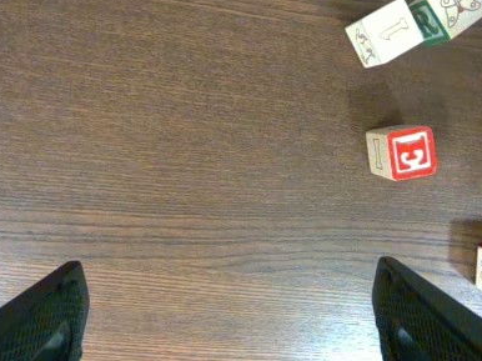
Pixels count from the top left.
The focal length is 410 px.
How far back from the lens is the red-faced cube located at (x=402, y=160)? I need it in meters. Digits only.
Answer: 0.250
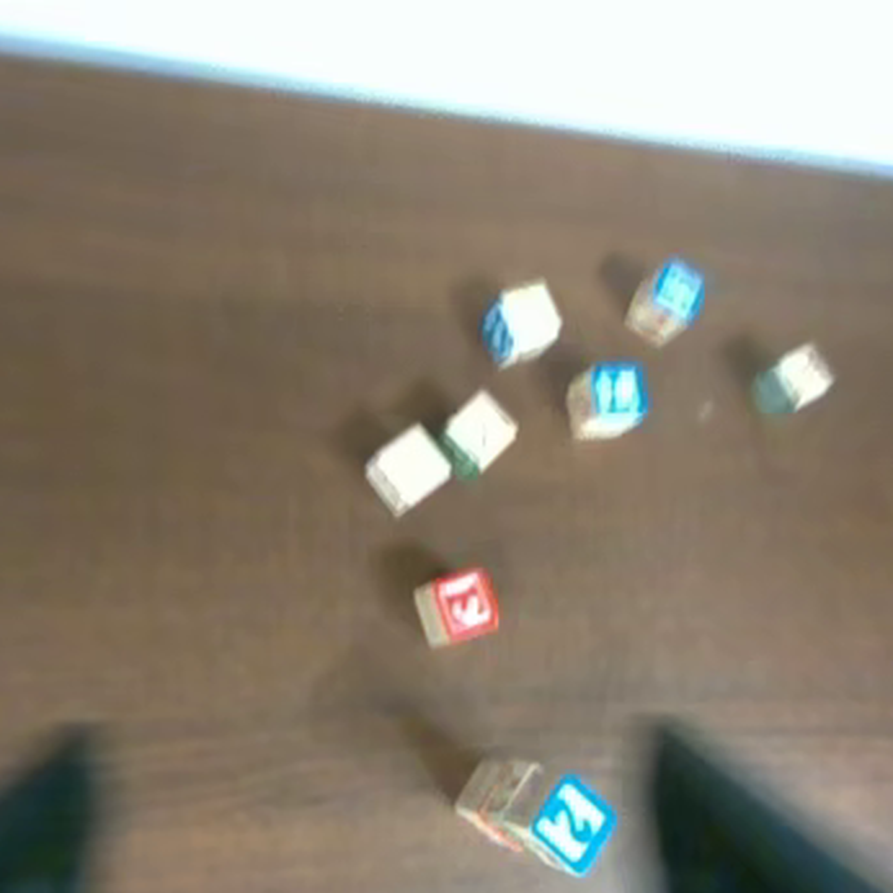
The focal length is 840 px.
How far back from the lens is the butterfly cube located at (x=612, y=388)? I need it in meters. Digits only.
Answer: 0.482
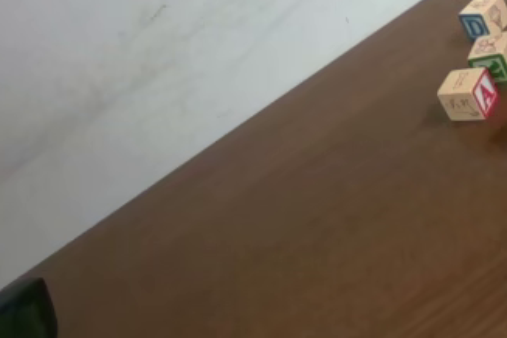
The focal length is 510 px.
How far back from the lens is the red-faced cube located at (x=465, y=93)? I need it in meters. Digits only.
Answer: 0.376
